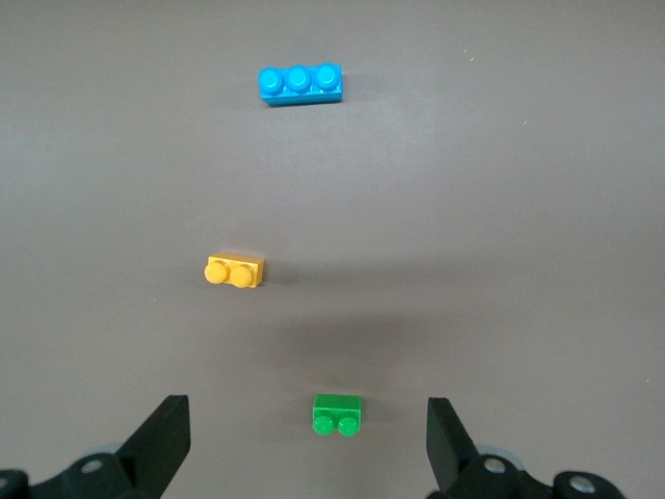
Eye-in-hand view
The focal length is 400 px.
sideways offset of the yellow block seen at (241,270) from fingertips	Left by 10 cm
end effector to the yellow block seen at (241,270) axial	32 cm
